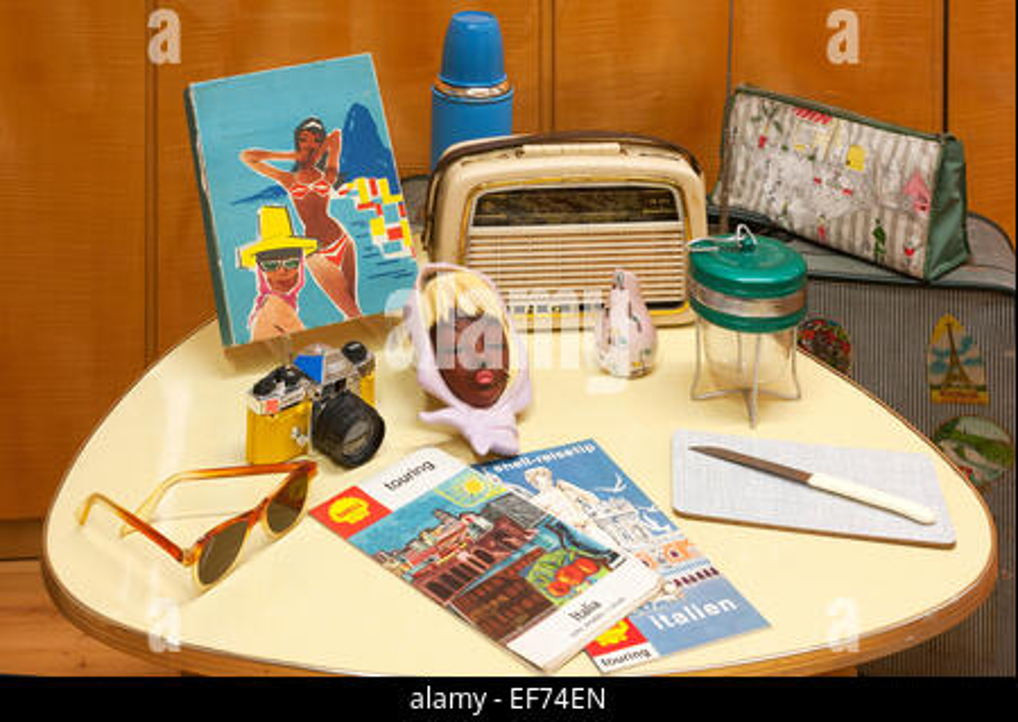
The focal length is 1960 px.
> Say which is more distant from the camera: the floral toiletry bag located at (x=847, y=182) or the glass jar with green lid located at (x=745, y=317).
The floral toiletry bag is further.
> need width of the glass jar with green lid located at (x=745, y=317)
Looks like 0.09 m.
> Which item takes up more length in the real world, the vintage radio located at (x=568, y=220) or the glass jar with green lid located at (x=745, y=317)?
The vintage radio is bigger.
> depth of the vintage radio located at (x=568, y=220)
Roughly 1.77 m from the viewpoint.
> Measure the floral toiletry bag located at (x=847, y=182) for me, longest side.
Estimated 0.27 m.
